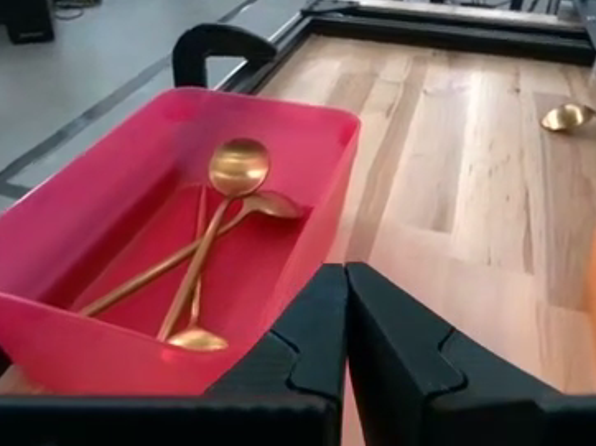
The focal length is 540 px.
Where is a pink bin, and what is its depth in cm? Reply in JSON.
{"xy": [125, 265], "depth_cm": 29.2}
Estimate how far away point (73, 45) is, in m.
3.108
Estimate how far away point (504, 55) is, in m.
0.579
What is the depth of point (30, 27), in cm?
320.5
